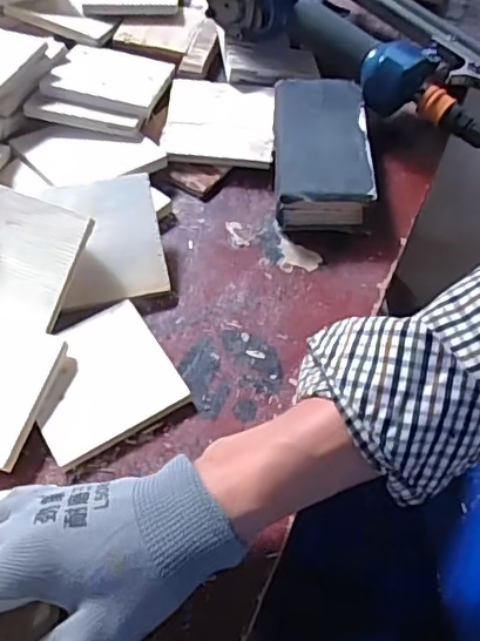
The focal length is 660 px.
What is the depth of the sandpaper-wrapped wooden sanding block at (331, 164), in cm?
53.6
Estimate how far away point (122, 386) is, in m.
0.43
